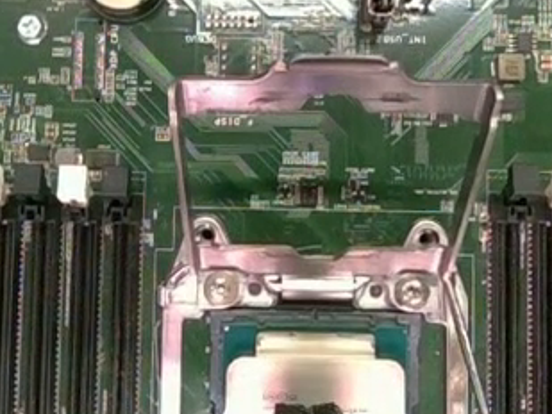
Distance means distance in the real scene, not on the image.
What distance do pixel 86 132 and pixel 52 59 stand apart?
21 millimetres

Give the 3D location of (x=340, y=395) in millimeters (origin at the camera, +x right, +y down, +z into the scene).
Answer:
(15, 44, 172)

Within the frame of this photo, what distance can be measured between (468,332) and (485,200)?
3.3 centimetres

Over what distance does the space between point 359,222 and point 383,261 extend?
11 millimetres

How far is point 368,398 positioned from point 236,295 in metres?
0.040

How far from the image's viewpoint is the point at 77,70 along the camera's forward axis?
179 millimetres

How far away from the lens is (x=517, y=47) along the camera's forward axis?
0.587 feet

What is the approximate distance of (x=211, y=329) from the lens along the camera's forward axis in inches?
6.92

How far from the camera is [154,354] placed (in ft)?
0.587

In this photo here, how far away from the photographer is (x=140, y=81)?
17.9cm

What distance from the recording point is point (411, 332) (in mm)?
176

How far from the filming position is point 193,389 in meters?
0.178

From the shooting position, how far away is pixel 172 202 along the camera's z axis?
18.0 centimetres

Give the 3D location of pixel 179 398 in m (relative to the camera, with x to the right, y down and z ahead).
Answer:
(-0.024, 0.047, 0.178)

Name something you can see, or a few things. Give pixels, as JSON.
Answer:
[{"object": "cpu cover", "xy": [331, 82]}]
